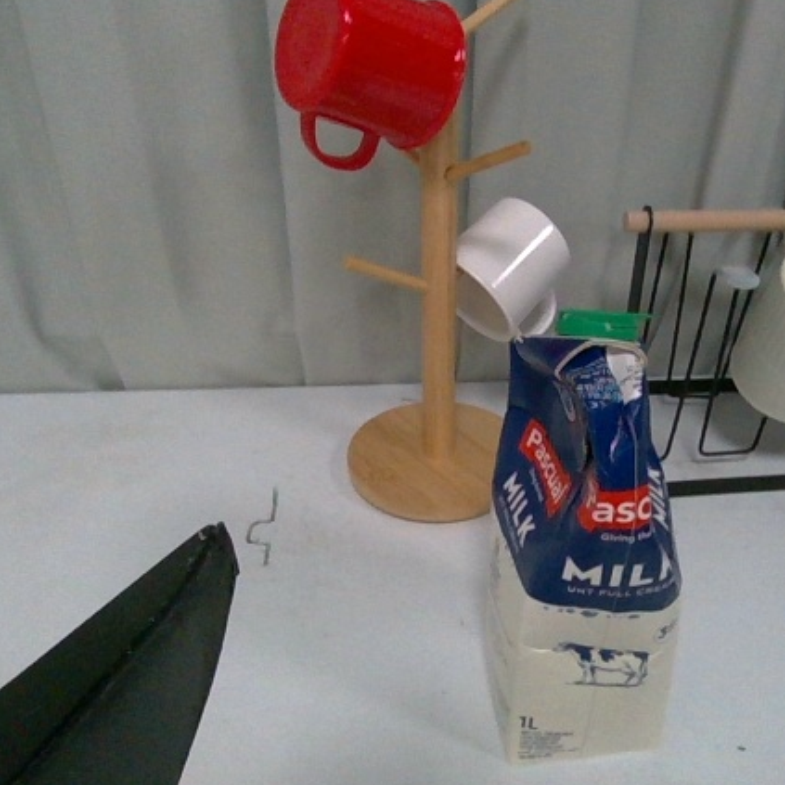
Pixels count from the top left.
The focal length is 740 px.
lateral correction for the milk: Right.
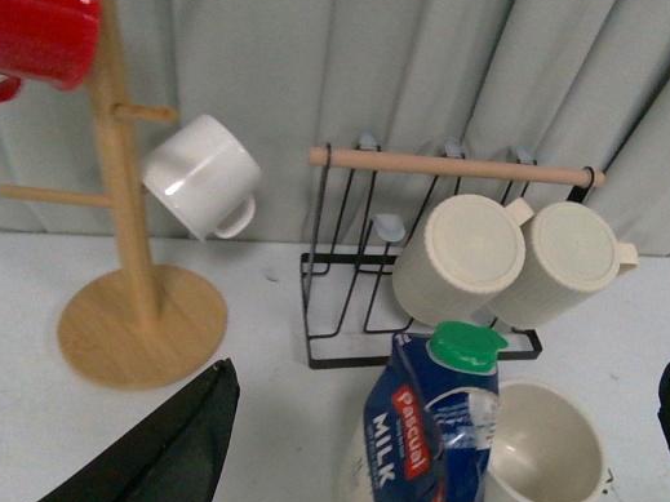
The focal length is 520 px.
lateral correction for the cup at (549, 448): Right.
